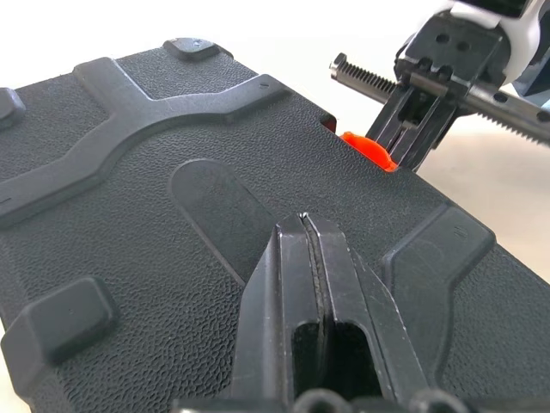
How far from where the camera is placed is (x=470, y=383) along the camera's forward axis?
0.094 metres

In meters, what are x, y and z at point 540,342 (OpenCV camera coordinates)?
(0.081, 0.040, 0.101)

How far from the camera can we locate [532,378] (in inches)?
3.79

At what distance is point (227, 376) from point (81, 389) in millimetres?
36

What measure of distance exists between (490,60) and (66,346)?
191mm

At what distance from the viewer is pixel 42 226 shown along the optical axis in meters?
0.106

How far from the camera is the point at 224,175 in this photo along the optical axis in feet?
0.404

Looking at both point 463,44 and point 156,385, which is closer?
point 156,385

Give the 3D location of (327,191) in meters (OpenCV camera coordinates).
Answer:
(0.020, -0.007, 0.124)

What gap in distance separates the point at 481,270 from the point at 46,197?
14.7cm

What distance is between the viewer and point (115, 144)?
0.422 ft

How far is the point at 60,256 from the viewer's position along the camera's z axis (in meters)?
0.101

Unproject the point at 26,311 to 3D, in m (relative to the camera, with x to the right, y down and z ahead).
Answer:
(-0.066, 0.027, 0.090)

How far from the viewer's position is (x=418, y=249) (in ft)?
0.367

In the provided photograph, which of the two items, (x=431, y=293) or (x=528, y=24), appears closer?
(x=431, y=293)

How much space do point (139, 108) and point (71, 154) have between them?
0.034 meters

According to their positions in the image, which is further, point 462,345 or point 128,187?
point 128,187

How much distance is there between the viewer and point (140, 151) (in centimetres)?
13.0

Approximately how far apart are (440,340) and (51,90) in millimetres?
182

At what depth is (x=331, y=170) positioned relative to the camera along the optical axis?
130 millimetres

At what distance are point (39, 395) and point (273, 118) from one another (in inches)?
4.80

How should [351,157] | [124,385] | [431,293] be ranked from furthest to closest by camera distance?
1. [351,157]
2. [431,293]
3. [124,385]

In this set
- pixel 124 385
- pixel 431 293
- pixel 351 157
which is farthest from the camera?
pixel 351 157
